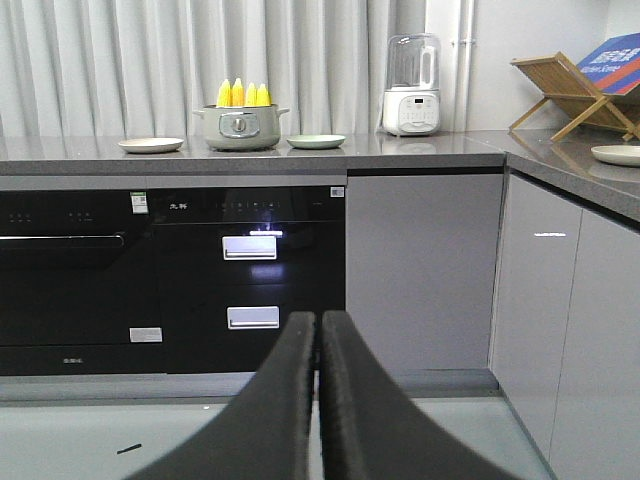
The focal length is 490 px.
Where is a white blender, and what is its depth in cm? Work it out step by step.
Pixel: (412, 94)
Edge pixels: (386, 84), (438, 84)
Apparent size = 438 - 386 = 52 px
True size ≈ 20.9 cm
Distance from the camera = focal length * true size / apparent size = 490 * 20.9 / 52 = 196.9 cm
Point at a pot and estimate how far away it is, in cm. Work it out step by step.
Pixel: (232, 127)
Edge pixels: (203, 128), (279, 127)
Apparent size = sqrt((279 - 203)^2 + (128 - 127)^2) = 76 px
True size ≈ 23.4 cm
Distance from the camera = focal length * true size / apparent size = 490 * 23.4 / 76 = 150.9 cm
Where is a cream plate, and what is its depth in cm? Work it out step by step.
Pixel: (314, 142)
Edge pixels: (288, 142), (342, 142)
Apparent size = 342 - 288 = 54 px
True size ≈ 17.2 cm
Distance from the camera = focal length * true size / apparent size = 490 * 17.2 / 54 = 156.1 cm
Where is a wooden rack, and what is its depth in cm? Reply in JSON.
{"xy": [563, 85], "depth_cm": 167.6}
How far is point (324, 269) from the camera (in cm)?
153.8
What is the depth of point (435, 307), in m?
1.574
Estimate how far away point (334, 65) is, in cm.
197.7
